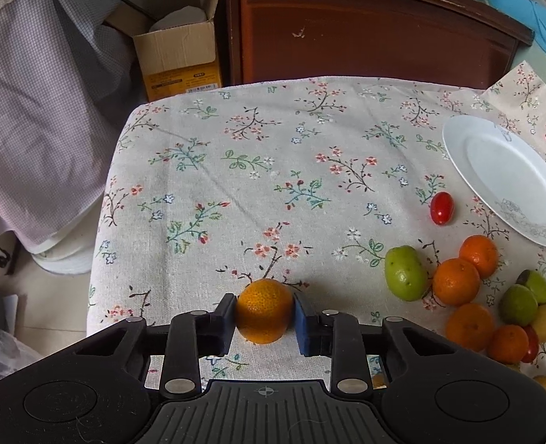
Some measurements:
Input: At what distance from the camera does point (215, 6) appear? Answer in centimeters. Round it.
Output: That's 39 centimeters.
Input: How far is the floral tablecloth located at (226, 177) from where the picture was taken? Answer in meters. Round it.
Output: Its depth is about 0.24 meters.
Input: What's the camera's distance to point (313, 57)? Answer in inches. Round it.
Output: Maybe 12 inches.
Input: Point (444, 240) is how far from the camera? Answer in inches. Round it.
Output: Approximately 8 inches.
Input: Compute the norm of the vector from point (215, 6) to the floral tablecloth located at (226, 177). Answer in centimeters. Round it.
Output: About 37 centimeters apart.
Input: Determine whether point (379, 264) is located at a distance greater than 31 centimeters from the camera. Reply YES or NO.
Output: NO.
